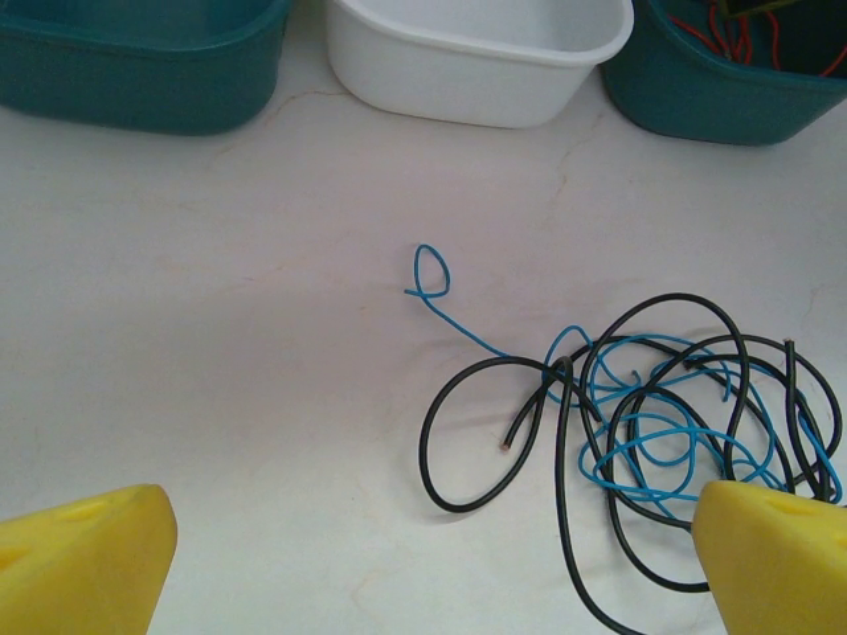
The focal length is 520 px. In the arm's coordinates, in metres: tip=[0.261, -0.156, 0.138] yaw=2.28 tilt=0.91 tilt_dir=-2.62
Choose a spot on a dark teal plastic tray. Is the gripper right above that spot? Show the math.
Dark teal plastic tray: at (187, 66)
Going straight down, the gripper lands at: (358, 537)
Error right in the picture ≈ -0.083 m
Error up in the picture ≈ 0.170 m
Picture right, in the arm's axes = (cos(yaw), sin(yaw)) = (cos(2.28), sin(2.28)) = (-0.651, 0.759)
Picture up, in the arm's axes = (-sin(yaw), cos(yaw)) = (-0.759, -0.651)
Move = error right × picture right + error up × picture up = -0.083 × (-0.651, 0.759) + 0.170 × (-0.759, -0.651) = (-0.075, -0.174) m
Target = tip + move = (0.261, -0.156) + (-0.075, -0.174) = (0.186, -0.330) m
Distance to move = √((-0.075)² + (-0.174)²) = 0.189 m
Lined up (within 0.02 m)? 0.189 ≥ 0.02, so no
